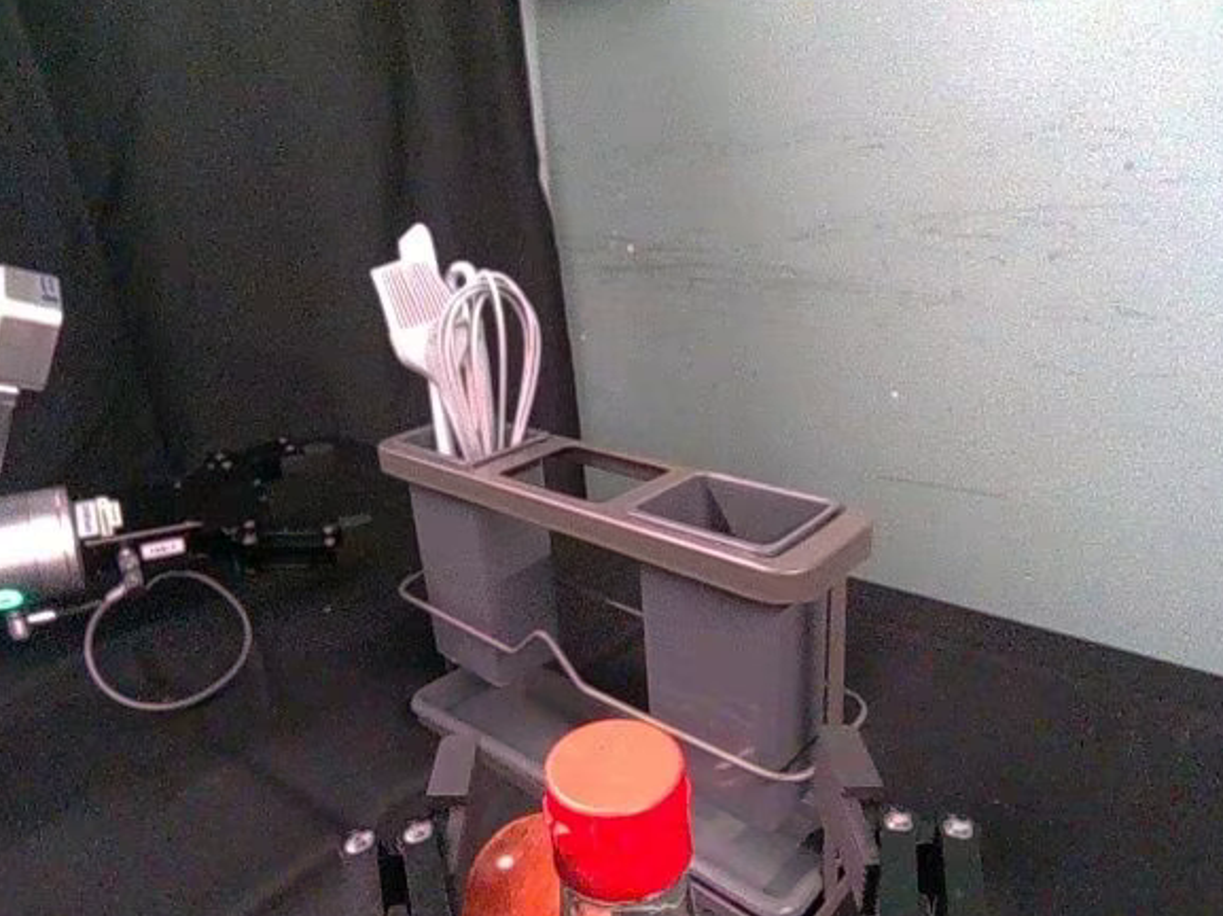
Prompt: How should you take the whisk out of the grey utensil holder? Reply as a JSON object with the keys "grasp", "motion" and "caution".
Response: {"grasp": "close gently around the wire loops, which stick up out of the holder", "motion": "lift straight up until the handle clears the rim", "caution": "avoid bending the wires or snagging the utensils beside it"}

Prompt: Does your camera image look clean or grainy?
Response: Grainy, with visible noise

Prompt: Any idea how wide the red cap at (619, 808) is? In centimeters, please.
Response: 2.9

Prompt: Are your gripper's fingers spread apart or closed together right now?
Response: Spread apart (open)

